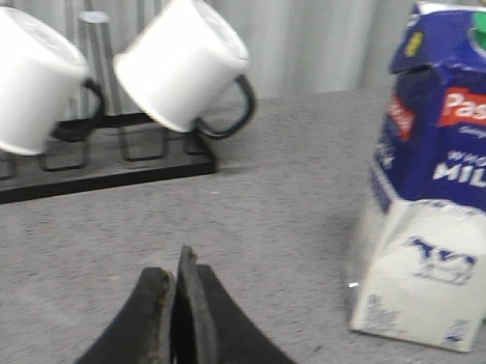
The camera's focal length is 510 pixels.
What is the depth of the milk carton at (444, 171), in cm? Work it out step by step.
Actual size ≈ 20.9 cm
Edges: (411, 340), (478, 8)
Apparent size = sqrt((478 - 411)^2 + (340 - 8)^2) = 339 px
Depth = focal length * actual size / apparent size = 510 * 20.9 / 339 = 31.4 cm
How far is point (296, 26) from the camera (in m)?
0.696
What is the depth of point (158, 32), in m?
0.433
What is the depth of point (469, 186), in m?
0.277
